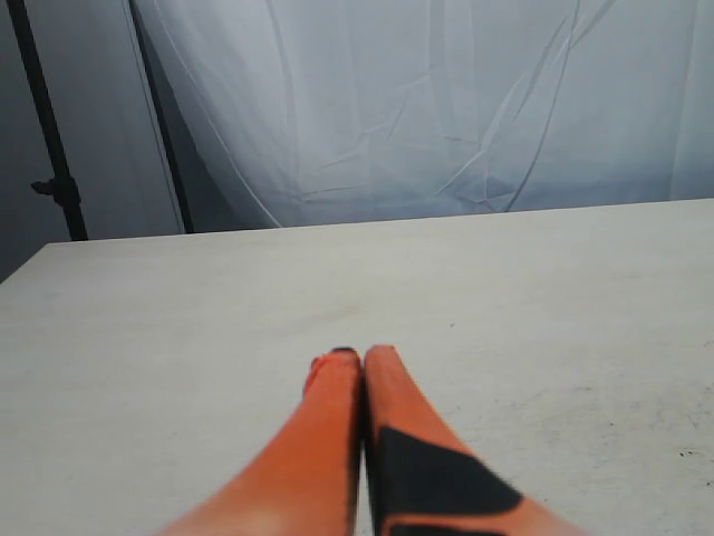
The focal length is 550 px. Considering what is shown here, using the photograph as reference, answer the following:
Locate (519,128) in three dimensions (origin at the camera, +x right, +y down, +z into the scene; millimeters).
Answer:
(229, -159, 767)

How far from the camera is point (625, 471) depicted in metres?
0.353

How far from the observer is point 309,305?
0.559 metres

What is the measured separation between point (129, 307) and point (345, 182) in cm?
34.9

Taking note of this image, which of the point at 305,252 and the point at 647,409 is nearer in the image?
the point at 647,409

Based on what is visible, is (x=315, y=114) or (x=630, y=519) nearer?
(x=630, y=519)

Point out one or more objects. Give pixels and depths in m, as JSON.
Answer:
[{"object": "dark pole", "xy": [44, 122], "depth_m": 0.743}]

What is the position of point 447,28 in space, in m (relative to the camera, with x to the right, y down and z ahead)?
(0.120, -0.277, 0.714)

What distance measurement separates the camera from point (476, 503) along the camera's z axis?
0.065m

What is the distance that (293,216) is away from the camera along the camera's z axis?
82.7 cm

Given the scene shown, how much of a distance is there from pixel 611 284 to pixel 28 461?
0.530 metres

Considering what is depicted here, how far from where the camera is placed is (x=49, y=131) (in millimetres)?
746

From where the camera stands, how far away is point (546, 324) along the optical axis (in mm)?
504

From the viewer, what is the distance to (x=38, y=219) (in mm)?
999

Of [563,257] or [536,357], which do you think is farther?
[563,257]

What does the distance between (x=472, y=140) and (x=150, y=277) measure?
0.463 meters

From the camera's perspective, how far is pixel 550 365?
44.9 centimetres

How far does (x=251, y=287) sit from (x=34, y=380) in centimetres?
21.7
